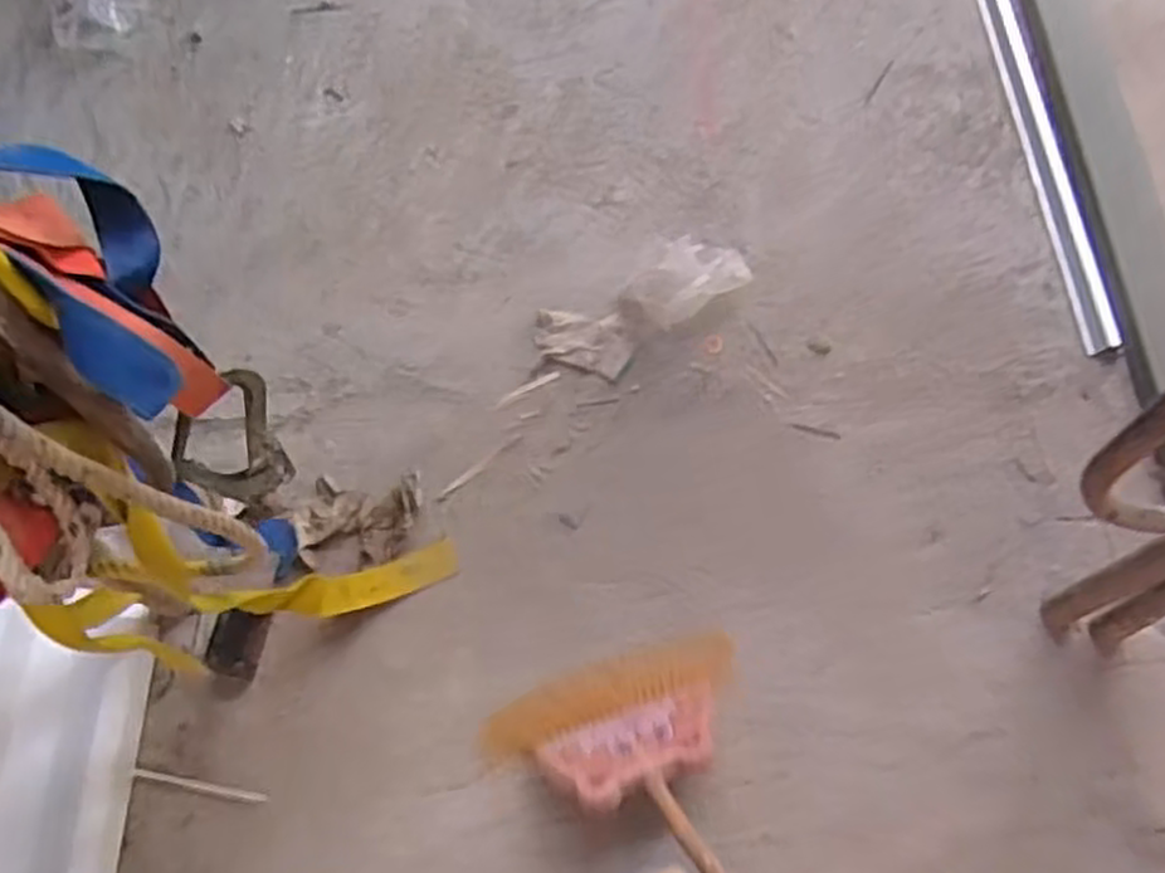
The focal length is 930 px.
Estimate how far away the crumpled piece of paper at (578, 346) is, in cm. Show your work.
Opposite edges: (534, 344), (634, 344)
Real size ~ 15.5 cm
Apparent size = 634 - 534 = 100 px
Distance from the camera = focal length * real size / apparent size = 930 * 15.5 / 100 = 144.2 cm
